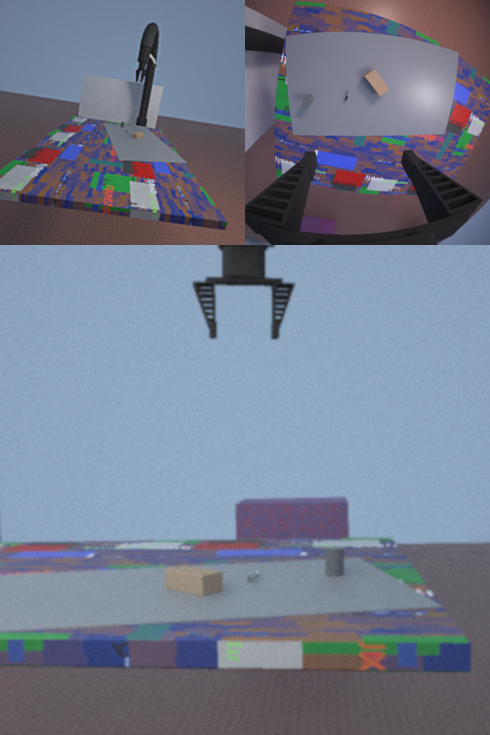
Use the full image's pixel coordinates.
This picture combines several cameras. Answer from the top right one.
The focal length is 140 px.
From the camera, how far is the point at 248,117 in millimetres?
500

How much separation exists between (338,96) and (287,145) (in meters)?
0.248

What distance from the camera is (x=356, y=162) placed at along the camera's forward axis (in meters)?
0.488

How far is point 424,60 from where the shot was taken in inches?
15.06

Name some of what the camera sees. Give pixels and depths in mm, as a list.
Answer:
- cylinder [308,100]: 343 mm
- box [376,82]: 365 mm
- bolt [348,95]: 384 mm

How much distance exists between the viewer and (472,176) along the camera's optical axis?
69.16 inches

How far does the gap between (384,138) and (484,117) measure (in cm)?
51.7

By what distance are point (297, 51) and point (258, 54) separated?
35.3cm

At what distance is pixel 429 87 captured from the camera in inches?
16.50

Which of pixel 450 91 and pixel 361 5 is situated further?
pixel 361 5

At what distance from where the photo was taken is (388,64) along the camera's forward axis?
0.374 metres

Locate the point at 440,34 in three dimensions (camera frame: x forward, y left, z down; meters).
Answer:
(0.909, -0.623, -0.717)

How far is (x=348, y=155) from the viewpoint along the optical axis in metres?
0.471

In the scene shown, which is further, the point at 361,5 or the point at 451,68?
the point at 361,5

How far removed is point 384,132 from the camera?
456mm

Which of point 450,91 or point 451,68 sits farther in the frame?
point 450,91

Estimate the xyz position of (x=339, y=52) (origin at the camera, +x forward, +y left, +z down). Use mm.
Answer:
(342, 70, -188)

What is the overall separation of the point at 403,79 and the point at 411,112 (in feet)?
0.367
